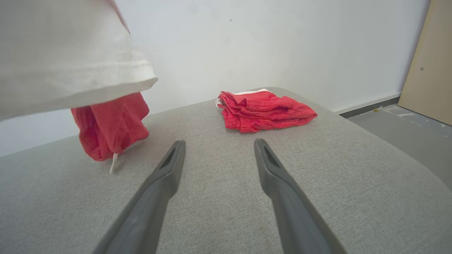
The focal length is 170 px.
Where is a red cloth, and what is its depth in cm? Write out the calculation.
Location: (256, 111)
Edge pixels: (222, 112), (315, 112)
Size in the image = 315 − 222 = 93 px
Actual size ≈ 18.3 cm
Distance = focal length × actual size ÷ size in the image = 170 × 18.3 ÷ 93 = 33.5 cm
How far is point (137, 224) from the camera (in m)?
0.058
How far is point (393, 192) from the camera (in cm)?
20.1
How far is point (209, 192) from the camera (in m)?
0.233
